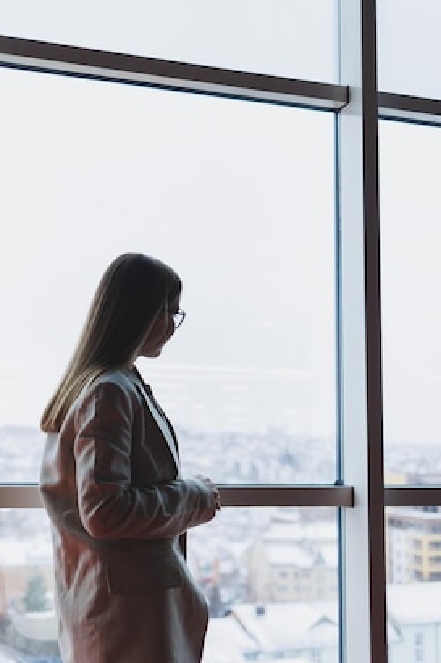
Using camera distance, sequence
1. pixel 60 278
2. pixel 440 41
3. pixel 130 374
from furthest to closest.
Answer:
pixel 440 41
pixel 60 278
pixel 130 374

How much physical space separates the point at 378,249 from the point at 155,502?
107 centimetres

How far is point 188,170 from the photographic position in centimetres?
251

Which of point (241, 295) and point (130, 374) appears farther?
point (241, 295)

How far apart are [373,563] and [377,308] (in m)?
0.63

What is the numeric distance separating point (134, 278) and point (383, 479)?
3.12ft

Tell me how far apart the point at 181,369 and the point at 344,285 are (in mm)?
521

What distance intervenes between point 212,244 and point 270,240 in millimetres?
164

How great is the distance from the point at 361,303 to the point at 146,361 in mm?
579

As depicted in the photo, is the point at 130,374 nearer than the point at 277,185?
Yes

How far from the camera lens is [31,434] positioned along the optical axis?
7.51 feet

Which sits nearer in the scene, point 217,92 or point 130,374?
point 130,374

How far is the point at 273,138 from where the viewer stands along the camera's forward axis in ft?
8.59

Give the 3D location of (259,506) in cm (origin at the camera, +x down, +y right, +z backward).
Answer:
(42, 9, -246)

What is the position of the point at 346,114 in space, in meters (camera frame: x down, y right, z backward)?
(-0.58, 0.34, -2.69)

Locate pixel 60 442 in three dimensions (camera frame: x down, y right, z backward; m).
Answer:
(0.21, -0.30, -1.88)

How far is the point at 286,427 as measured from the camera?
254cm

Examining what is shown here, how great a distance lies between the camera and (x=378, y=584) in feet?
8.20

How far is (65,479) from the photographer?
6.16 feet

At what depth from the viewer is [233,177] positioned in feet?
8.39

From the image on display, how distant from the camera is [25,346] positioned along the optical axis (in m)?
2.31

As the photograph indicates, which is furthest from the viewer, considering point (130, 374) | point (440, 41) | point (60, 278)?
point (440, 41)

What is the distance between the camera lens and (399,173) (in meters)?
2.75
